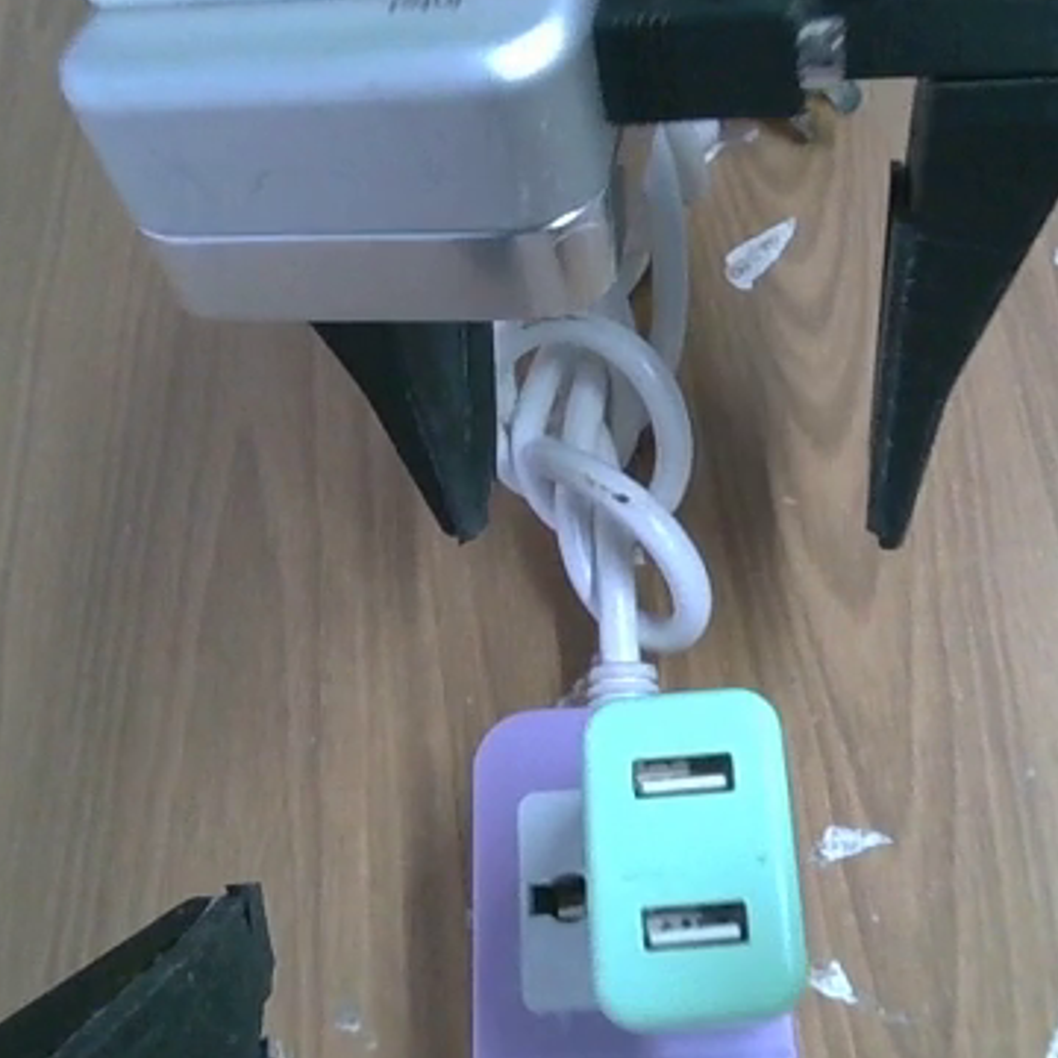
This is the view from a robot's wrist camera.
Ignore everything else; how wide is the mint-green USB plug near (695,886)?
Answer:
2.5 centimetres.
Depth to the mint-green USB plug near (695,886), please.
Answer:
13.7 centimetres.
